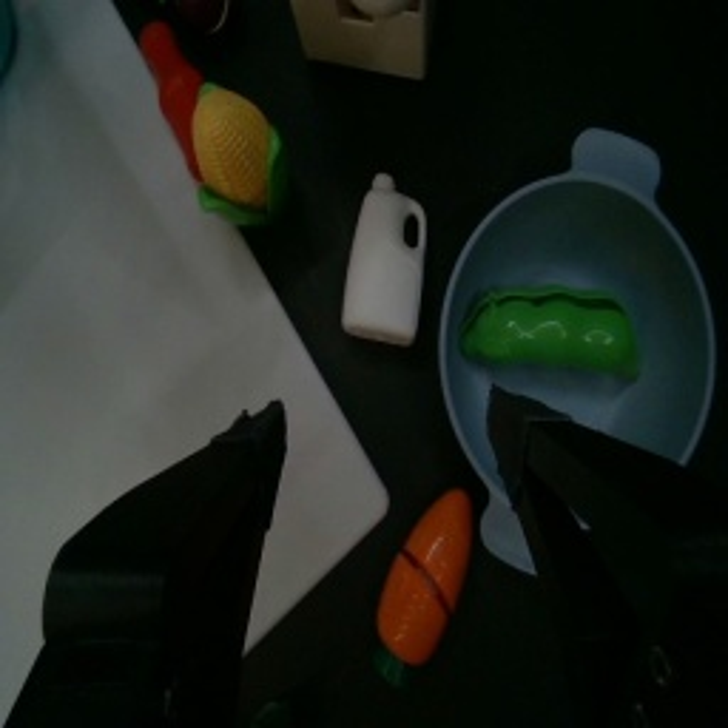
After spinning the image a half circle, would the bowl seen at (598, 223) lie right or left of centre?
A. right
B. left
B
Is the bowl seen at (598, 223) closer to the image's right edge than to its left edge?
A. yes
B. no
A
